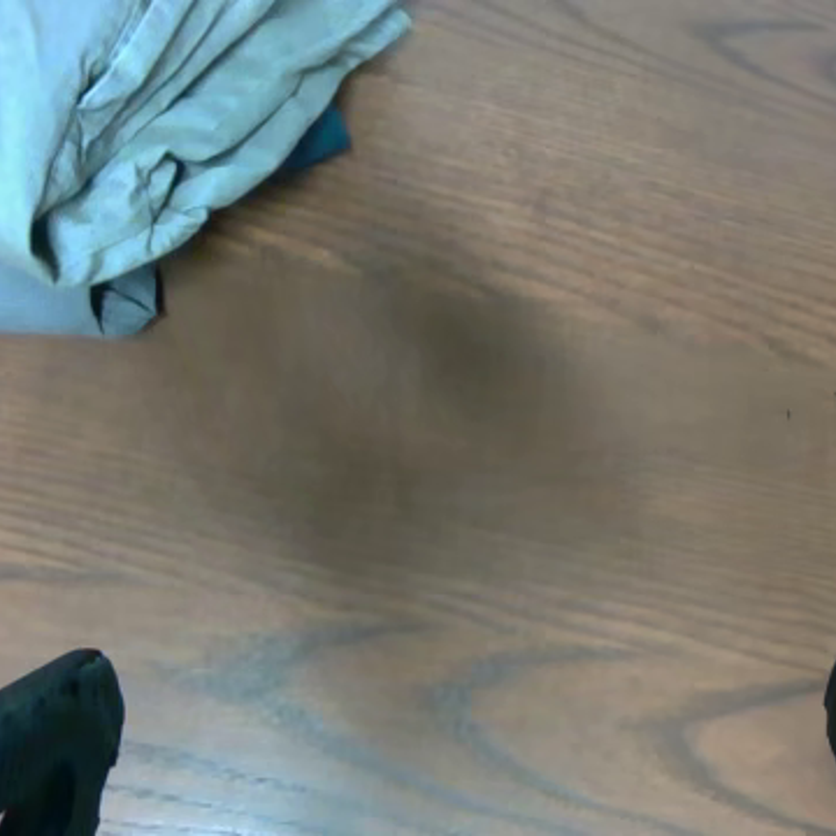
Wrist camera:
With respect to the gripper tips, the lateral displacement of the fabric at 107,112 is 0.155 meters left.
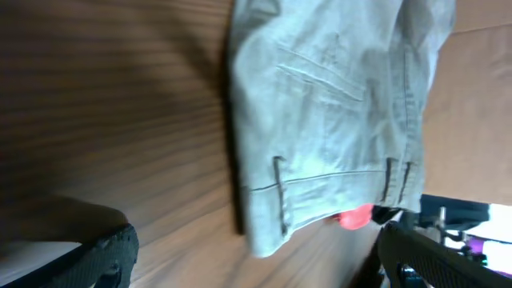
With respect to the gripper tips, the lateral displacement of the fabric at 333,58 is 0.060 meters right.
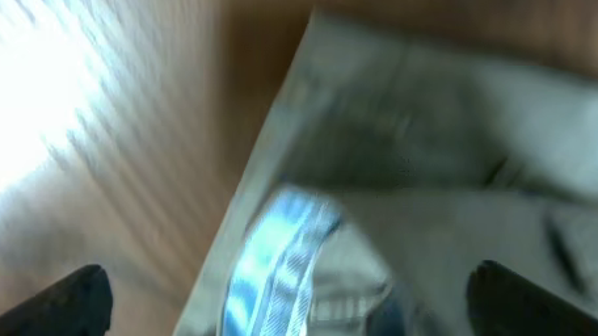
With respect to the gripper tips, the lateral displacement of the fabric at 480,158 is 0.089 meters right.
